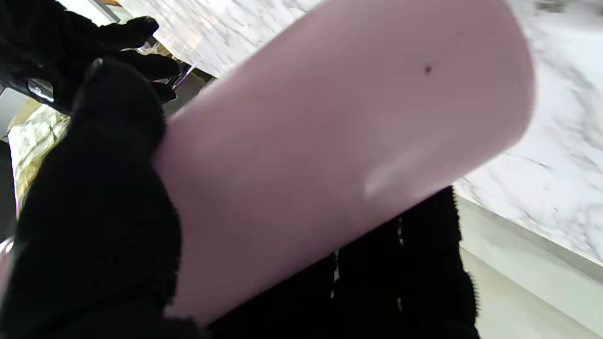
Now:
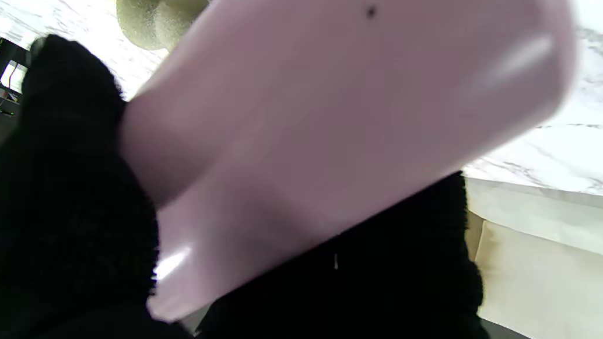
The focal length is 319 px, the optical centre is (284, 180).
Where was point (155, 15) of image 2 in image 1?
out of view
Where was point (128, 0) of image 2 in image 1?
out of view
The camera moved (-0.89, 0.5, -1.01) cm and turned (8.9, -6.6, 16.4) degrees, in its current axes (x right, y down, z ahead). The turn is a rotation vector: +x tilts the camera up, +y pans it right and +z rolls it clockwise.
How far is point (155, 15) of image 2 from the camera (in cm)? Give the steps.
Same point in image 1: out of view, so can't triangulate
Depth ≈ 23.5 cm
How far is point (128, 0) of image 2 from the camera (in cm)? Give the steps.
Same point in image 1: out of view, so can't triangulate
Depth ≈ 23.2 cm
